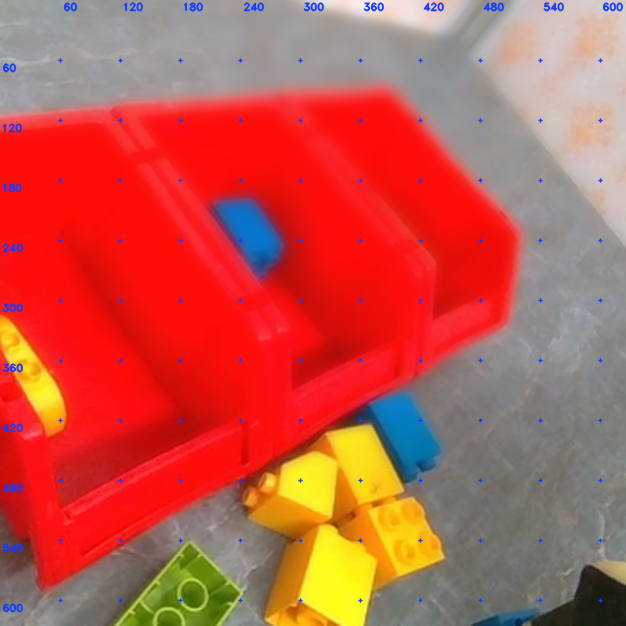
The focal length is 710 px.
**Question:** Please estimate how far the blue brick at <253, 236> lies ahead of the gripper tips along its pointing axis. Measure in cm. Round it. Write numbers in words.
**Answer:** Thirty-two centimetres

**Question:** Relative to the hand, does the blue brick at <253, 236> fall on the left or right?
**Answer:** Right

